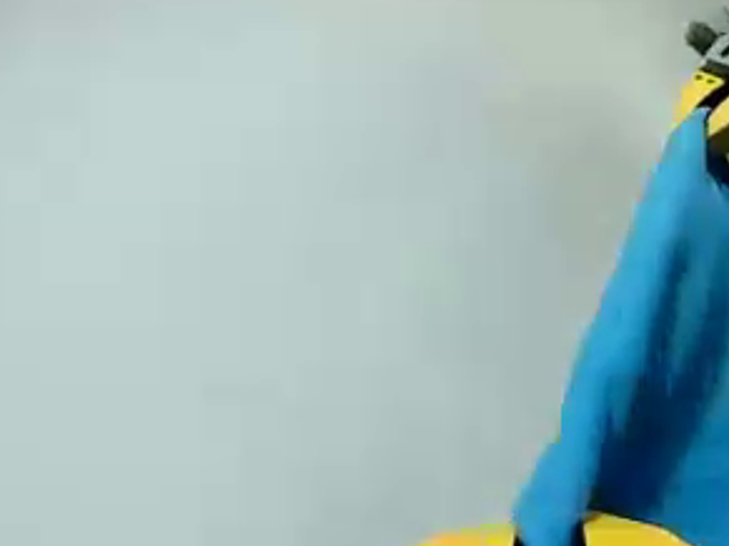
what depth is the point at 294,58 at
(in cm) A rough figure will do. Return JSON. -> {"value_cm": 90}
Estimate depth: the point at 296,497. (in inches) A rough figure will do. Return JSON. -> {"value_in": 22}
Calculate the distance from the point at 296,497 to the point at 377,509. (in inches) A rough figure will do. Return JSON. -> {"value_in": 4}
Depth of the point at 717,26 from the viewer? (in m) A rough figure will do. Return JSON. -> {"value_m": 1.76}
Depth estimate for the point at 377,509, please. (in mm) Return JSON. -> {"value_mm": 587}
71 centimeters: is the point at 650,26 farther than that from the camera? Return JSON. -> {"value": true}
